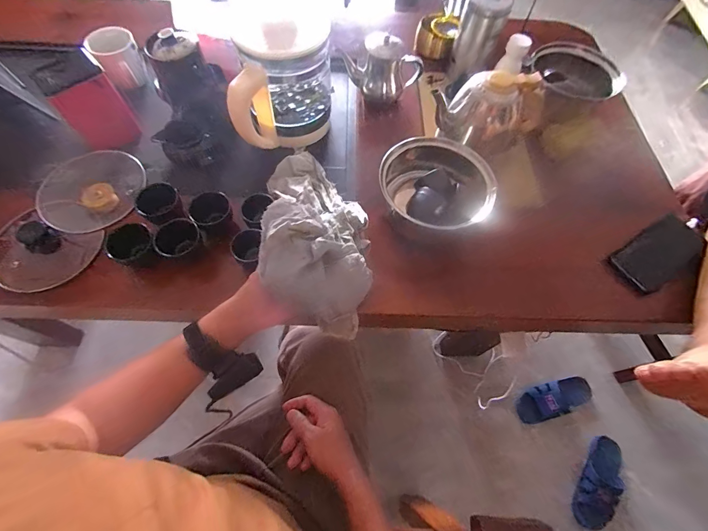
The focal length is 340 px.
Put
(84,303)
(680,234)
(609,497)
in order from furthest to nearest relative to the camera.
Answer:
(609,497) → (680,234) → (84,303)

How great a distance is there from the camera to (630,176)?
1.961 feet

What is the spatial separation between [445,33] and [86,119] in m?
0.755

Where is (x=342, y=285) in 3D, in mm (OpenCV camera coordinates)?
(-15, 25, 436)

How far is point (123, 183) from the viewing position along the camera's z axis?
1.945 ft

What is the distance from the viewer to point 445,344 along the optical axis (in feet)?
3.792

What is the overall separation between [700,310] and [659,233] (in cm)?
14.4

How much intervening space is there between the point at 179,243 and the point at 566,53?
0.785m

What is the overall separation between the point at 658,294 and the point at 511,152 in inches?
12.63

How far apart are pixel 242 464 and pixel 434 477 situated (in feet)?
2.422

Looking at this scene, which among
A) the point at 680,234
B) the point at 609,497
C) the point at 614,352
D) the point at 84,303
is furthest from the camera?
the point at 614,352

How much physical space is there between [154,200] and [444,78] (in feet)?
2.155

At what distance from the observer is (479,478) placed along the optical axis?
100.1 centimetres

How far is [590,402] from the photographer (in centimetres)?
109.3

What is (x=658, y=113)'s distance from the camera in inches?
82.86

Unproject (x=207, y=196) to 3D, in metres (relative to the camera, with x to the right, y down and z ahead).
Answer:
(-0.223, -0.105, 0.518)

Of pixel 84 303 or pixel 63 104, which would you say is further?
pixel 63 104

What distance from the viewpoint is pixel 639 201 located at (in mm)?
581

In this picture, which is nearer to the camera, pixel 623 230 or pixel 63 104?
pixel 623 230

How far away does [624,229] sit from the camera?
1.848ft

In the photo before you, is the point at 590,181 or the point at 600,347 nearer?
the point at 590,181

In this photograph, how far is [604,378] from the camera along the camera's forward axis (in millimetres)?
1197

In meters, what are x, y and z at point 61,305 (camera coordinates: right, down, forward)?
(-0.426, 0.059, 0.495)
